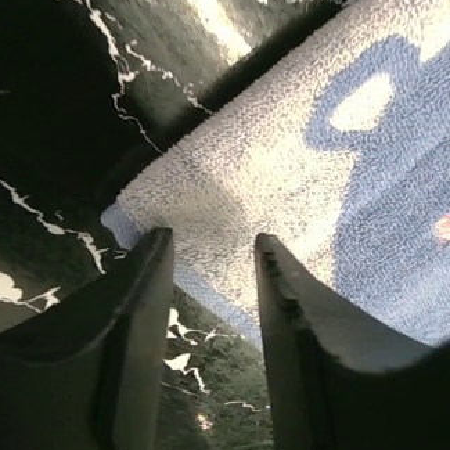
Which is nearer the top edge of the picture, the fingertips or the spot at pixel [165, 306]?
The fingertips.
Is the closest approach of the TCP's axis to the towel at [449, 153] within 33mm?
No.
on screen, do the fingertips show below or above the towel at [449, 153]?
Below.
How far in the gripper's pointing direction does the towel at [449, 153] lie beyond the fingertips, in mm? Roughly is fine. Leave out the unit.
34
